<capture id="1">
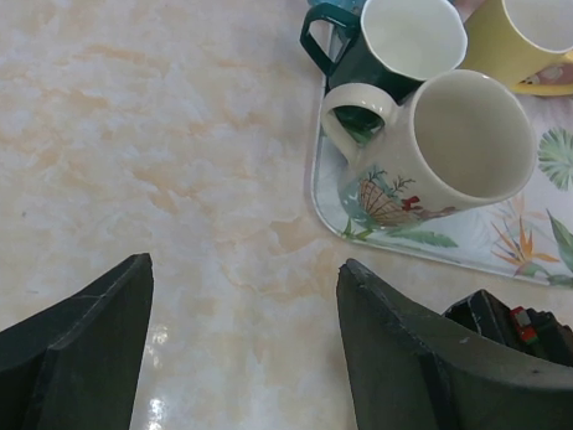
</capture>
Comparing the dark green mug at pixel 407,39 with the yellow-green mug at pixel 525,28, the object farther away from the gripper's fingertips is the yellow-green mug.
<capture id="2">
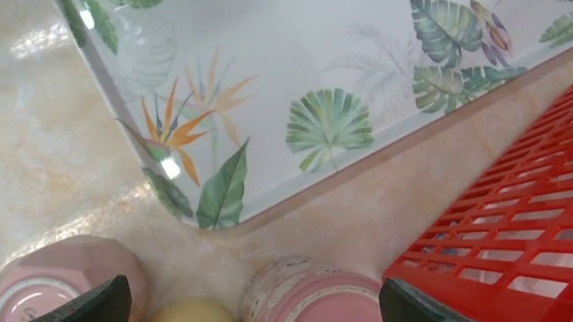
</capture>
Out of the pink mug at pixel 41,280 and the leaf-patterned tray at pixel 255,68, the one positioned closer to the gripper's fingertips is the pink mug.
